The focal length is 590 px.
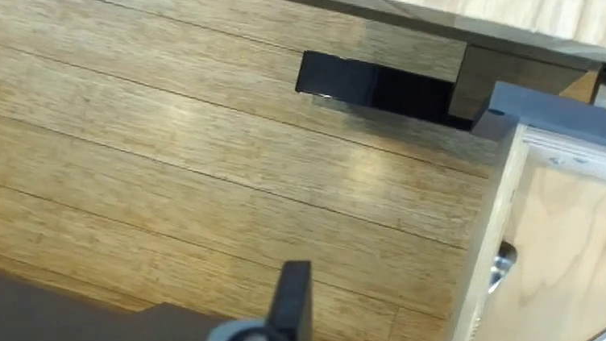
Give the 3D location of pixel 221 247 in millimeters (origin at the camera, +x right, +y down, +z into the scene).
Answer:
(-171, 165, 1260)

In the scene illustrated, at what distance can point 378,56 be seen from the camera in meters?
1.201

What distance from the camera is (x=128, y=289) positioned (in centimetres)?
128.9

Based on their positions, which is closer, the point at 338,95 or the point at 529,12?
the point at 529,12

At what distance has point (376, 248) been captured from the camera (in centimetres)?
120.1

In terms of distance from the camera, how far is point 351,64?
1110 mm

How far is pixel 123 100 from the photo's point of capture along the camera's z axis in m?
1.311

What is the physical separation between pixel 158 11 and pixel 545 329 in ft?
3.541

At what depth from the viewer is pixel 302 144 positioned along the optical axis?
123.3 cm

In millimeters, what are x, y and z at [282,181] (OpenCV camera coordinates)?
(-41, 25, 1240)

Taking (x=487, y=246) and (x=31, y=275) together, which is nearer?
(x=487, y=246)

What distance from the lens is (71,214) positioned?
1322 millimetres

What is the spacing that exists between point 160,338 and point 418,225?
1.763 feet

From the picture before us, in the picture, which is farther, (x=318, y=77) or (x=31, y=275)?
(x=31, y=275)

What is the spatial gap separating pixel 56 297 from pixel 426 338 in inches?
29.29

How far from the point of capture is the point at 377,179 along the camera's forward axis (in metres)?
1.201

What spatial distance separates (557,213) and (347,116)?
2.513 feet

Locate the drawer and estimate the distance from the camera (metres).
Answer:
(579, 266), 0.464 metres
